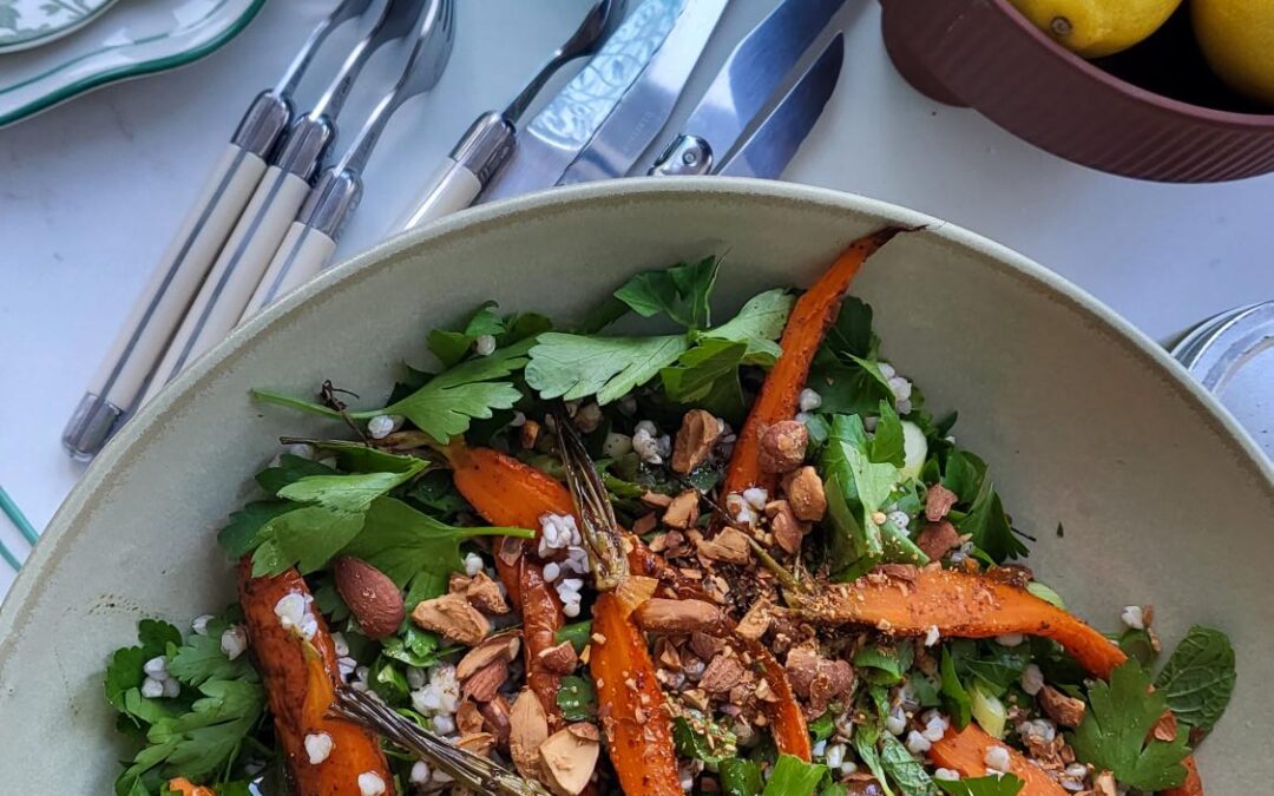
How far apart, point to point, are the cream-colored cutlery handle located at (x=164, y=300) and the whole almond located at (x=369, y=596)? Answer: 11.2 cm
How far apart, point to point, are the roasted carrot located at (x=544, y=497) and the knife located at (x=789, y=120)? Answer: 13.6 cm
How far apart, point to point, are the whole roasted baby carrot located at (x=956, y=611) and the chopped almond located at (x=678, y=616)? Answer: 7.8 cm
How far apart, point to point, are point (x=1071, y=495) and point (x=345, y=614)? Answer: 20.8 cm
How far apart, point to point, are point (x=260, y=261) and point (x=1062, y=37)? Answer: 22.8 cm
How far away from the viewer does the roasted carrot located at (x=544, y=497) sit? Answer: 44.9 cm
